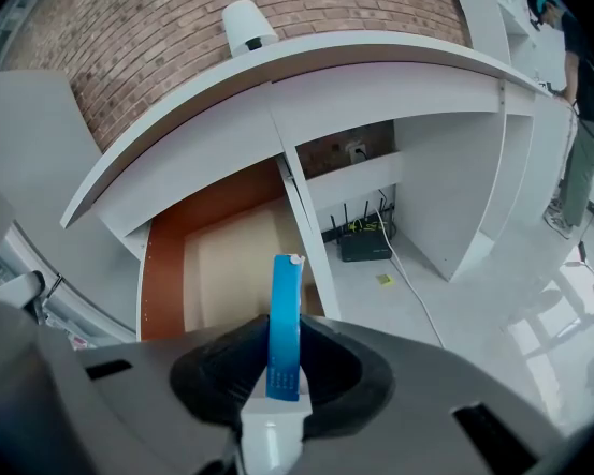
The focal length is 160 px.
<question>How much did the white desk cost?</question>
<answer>The photo can't tell us what the desk cost.</answer>
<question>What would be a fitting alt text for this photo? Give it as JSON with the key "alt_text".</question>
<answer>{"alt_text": "Wide-angle view from a gripper holding a blue object above an open drawer in a white desk by a brick wall"}</answer>
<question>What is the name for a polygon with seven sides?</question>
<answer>A heptagon</answer>
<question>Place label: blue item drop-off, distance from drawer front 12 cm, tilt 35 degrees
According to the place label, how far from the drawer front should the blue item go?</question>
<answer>12 cm</answer>
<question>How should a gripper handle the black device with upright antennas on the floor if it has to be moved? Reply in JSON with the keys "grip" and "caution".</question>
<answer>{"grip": "hold it by the sides of its body", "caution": "avoid bending the antennas or tugging on the cables"}</answer>
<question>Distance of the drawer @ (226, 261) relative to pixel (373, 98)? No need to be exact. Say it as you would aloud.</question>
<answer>three hundred forty millimetres</answer>
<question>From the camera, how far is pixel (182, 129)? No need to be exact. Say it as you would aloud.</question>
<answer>one hundred twenty-five millimetres</answer>
